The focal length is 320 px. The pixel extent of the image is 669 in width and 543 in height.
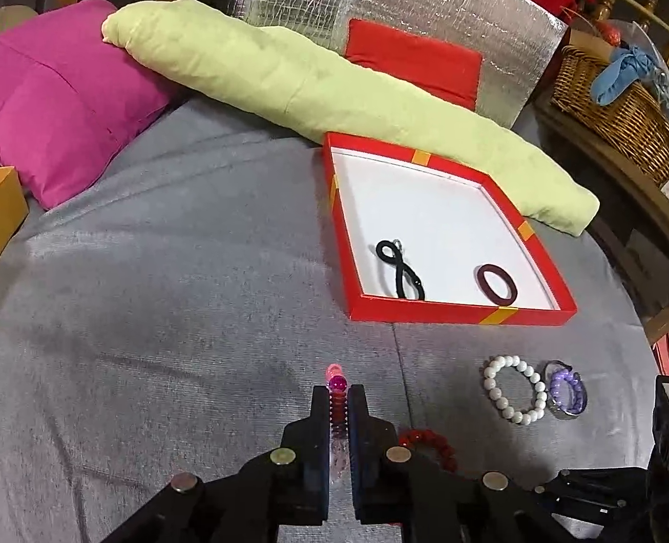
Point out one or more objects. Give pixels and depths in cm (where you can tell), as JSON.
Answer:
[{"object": "long green pillow", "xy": [334, 91], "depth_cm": 34.4}, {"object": "wicker basket", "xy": [621, 111]}, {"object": "black cord", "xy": [400, 275]}, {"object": "magenta cushion", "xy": [52, 91]}, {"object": "red box", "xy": [462, 316], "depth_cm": 23.9}, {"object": "dark ring", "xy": [496, 283]}]

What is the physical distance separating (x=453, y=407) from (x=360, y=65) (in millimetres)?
882

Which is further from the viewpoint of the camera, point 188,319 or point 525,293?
point 525,293

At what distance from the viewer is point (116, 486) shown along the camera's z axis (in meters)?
0.11

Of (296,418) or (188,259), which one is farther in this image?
(188,259)

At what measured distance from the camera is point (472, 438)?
0.18 m

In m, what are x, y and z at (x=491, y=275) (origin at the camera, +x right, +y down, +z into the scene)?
(0.164, 0.000, 0.300)

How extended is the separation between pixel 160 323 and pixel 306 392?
4.08 inches

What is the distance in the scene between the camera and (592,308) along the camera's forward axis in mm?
357

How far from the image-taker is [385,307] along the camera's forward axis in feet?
0.71

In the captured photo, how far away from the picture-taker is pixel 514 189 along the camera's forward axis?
457 mm

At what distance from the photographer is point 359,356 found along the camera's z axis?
20.2 centimetres

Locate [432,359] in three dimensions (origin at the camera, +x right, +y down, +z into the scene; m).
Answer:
(0.073, 0.063, 0.216)

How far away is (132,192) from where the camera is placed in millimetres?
245

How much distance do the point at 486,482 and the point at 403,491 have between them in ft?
0.07

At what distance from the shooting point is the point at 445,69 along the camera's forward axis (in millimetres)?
742

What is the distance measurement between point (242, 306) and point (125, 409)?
103 mm

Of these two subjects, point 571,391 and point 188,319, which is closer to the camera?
point 188,319
